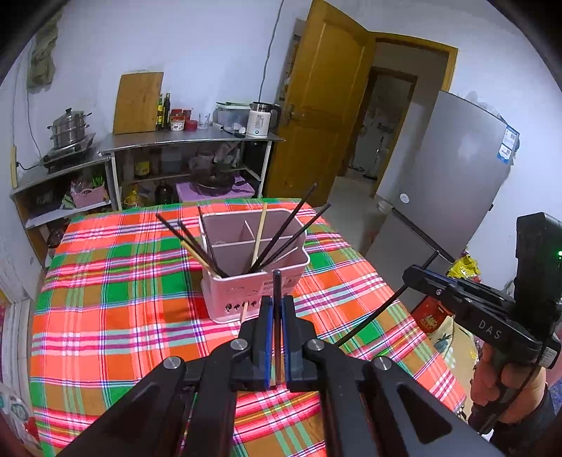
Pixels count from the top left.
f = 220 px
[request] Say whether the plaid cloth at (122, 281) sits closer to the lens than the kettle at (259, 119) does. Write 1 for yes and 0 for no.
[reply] 1
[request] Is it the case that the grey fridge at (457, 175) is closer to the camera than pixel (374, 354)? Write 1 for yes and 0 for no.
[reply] 0
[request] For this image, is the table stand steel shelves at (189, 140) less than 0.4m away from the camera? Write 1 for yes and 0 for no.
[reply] 0
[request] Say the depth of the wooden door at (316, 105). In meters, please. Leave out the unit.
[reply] 1.428
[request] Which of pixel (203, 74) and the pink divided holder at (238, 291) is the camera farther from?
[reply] pixel (203, 74)
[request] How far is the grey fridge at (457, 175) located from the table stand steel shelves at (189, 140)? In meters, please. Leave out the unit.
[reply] 1.419
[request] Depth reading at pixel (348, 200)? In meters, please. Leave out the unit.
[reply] 2.671
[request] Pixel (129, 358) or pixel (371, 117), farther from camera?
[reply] pixel (371, 117)
